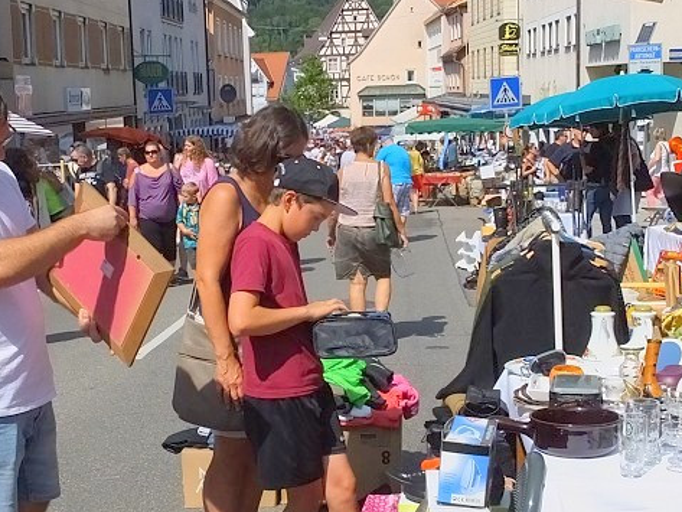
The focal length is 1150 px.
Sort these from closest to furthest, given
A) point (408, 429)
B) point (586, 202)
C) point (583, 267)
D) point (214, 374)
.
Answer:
point (214, 374)
point (583, 267)
point (408, 429)
point (586, 202)

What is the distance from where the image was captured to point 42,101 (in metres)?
29.7

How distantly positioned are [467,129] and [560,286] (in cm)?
2751

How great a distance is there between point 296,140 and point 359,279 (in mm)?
5458

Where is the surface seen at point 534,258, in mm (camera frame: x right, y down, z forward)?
(872, 16, 5221)

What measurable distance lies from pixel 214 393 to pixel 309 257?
12949 millimetres

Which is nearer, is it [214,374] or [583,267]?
[214,374]

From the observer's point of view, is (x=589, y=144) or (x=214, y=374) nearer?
(x=214, y=374)

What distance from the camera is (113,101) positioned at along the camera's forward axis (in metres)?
37.8

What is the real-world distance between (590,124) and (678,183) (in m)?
9.60

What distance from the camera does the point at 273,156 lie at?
162 inches

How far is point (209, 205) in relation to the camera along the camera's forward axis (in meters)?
4.07

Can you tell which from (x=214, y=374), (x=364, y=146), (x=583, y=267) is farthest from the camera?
(x=364, y=146)

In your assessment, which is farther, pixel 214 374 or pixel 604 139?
pixel 604 139

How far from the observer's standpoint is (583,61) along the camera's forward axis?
34832mm

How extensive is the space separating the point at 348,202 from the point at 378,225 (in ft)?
1.57

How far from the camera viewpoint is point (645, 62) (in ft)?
90.1

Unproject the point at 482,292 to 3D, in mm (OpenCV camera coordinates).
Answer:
(713, 185, 5822)

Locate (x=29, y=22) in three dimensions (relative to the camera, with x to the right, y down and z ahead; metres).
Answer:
(-7.71, -5.75, 29.06)

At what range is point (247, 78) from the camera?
78781 mm

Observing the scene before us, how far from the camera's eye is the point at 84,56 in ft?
113

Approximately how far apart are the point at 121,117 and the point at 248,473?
35.6m

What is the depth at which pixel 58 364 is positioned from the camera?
9584 millimetres
